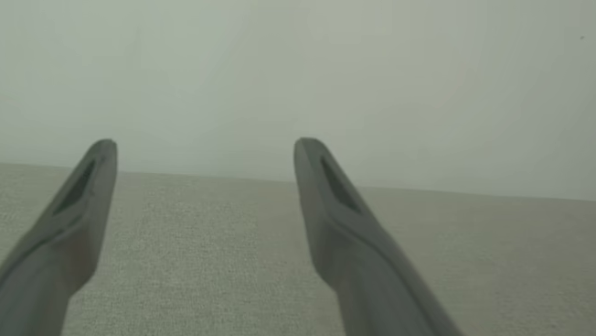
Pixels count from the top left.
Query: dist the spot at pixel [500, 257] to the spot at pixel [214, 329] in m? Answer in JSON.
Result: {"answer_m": 0.290}
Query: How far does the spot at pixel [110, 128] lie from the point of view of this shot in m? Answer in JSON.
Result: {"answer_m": 0.590}
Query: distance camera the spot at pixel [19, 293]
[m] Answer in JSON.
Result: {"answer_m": 0.060}
